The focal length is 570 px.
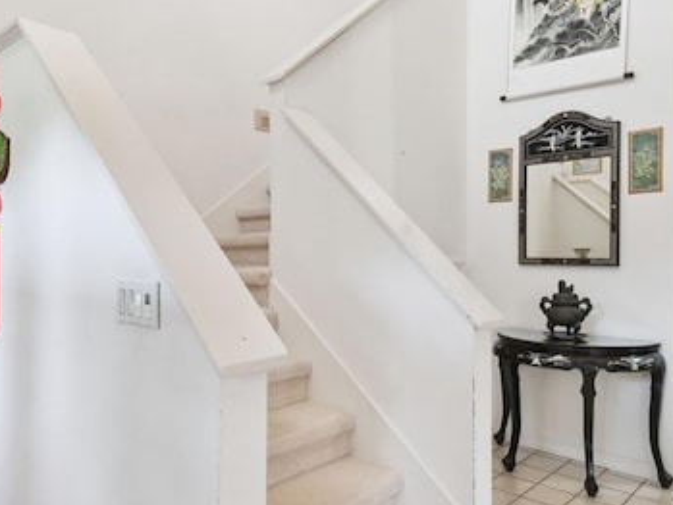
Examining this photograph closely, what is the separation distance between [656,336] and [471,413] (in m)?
1.64

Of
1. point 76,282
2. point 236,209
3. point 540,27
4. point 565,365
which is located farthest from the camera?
point 236,209

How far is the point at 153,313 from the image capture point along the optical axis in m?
1.43

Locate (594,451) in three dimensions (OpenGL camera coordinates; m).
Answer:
(1.54, -1.18, -3.31)

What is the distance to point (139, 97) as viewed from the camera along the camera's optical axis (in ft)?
12.3

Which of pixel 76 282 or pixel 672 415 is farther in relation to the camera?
pixel 672 415

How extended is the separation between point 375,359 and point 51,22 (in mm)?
2615

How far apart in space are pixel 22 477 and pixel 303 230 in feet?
4.68

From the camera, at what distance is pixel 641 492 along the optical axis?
9.65ft

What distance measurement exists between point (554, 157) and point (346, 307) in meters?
1.81

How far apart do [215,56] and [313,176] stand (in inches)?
77.8

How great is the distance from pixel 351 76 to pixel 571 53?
4.38 ft

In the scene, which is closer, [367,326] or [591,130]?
[367,326]

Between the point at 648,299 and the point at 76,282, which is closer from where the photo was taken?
the point at 76,282

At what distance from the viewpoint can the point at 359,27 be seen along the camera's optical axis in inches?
134

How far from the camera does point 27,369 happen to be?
2030 mm

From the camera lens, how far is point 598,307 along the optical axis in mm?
3284

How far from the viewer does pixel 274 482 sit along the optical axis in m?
2.17

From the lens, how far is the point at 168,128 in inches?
153

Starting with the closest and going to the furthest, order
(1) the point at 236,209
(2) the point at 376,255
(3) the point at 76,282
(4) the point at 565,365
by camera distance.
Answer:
(3) the point at 76,282
(2) the point at 376,255
(4) the point at 565,365
(1) the point at 236,209

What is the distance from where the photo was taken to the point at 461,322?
2.04 m

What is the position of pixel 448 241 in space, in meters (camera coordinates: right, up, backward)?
(0.79, 0.07, -3.98)

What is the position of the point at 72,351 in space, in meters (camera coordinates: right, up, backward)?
(-0.79, -0.30, -1.79)
